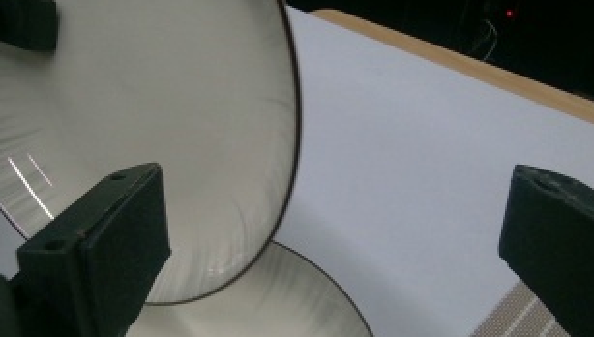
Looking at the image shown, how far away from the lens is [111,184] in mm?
84

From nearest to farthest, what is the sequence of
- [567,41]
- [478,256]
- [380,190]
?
[478,256], [380,190], [567,41]

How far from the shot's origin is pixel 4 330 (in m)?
0.051

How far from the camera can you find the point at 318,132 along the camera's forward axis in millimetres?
366

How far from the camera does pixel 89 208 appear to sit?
0.245 ft

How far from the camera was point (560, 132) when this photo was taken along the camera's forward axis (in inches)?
14.72

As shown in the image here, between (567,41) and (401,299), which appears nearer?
(401,299)

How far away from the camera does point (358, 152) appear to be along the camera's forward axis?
344 mm

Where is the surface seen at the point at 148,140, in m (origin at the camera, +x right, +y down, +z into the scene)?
(-0.065, -0.012, 0.184)

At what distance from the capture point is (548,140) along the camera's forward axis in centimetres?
36.4

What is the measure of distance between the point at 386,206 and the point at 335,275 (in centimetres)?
7.3

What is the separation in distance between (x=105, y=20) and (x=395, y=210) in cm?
20.6

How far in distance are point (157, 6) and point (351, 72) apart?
32.7 centimetres

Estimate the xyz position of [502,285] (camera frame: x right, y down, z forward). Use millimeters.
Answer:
(119, 68, 240)

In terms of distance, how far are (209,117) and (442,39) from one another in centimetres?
161.9

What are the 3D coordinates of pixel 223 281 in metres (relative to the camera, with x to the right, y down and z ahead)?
(-0.028, 0.043, 0.160)

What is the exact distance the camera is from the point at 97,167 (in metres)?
0.199

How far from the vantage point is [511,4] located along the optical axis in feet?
5.766

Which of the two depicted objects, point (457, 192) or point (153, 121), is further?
point (457, 192)

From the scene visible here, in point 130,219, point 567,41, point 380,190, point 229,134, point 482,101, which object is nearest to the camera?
point 130,219

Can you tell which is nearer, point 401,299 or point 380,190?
point 401,299

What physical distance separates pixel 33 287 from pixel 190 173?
0.116 metres

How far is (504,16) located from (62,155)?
197.6 centimetres
